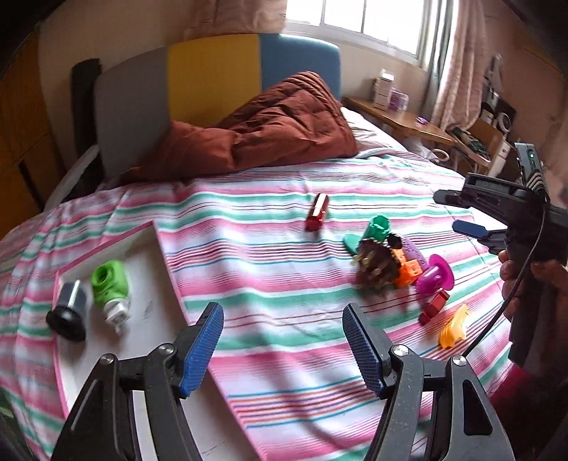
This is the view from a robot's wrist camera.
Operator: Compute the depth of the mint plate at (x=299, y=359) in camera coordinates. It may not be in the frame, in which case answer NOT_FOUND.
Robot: NOT_FOUND
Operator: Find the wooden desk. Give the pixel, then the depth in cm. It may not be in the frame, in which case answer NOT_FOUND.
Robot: (x=402, y=118), 85.7 cm
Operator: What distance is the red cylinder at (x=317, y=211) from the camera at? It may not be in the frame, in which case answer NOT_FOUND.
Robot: approx. 30.2 cm
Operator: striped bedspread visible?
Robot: yes
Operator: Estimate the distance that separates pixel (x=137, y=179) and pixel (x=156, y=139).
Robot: approx. 54.0 cm
